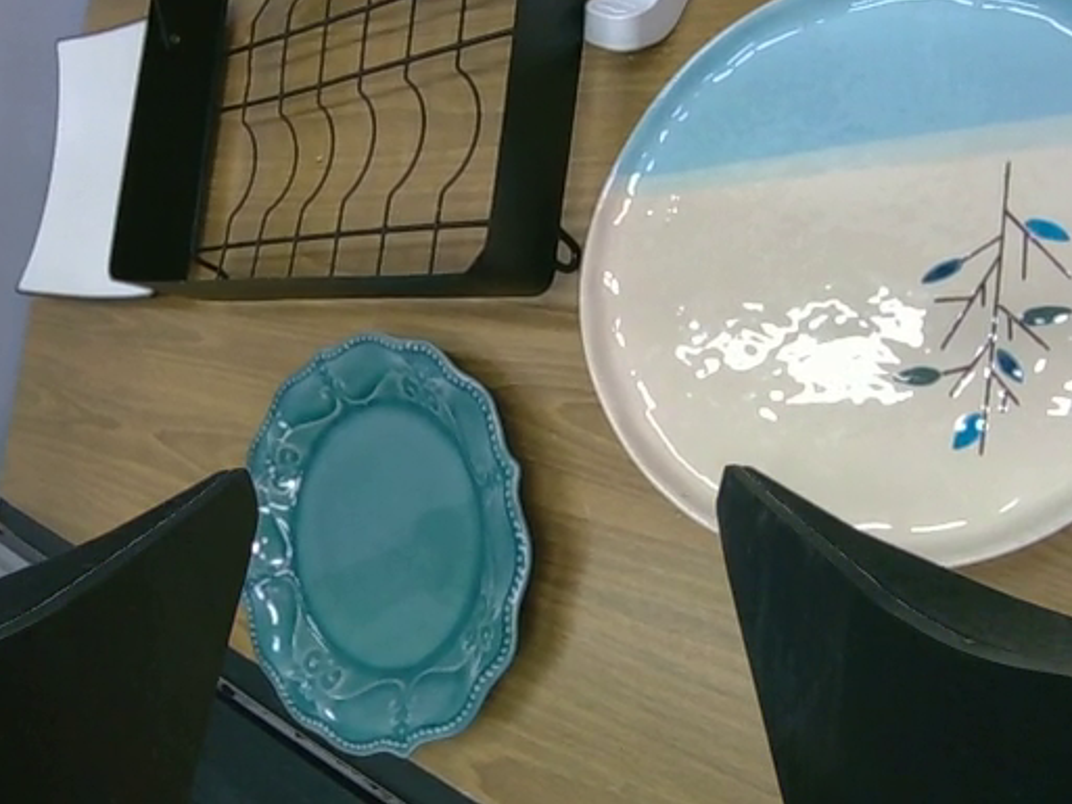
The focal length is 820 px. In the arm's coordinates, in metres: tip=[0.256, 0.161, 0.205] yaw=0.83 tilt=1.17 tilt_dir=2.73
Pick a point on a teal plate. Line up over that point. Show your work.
Teal plate: at (387, 577)
Going straight down, the gripper lands at: (803, 505)
Offset right in the image ~ -0.212 m
Offset up in the image ~ -0.029 m
Image right, in the arm's axes = (cos(yaw), sin(yaw)) = (cos(0.83), sin(0.83)) = (0.675, 0.738)
Image up, in the arm's axes = (-sin(yaw), cos(yaw)) = (-0.738, 0.675)
Move = offset right * image right + offset up * image up = -0.212 * (0.675, 0.738) + (-0.029) * (-0.738, 0.675) = (-0.122, -0.176) m
New position = tip + move = (0.256, 0.161) + (-0.122, -0.176) = (0.134, -0.015) m
Length of the move = sqrt((-0.122)**2 + (-0.176)**2) = 0.214 m
Lined up to begin with (within 0.02 m)? 0.214 >= 0.02, so no
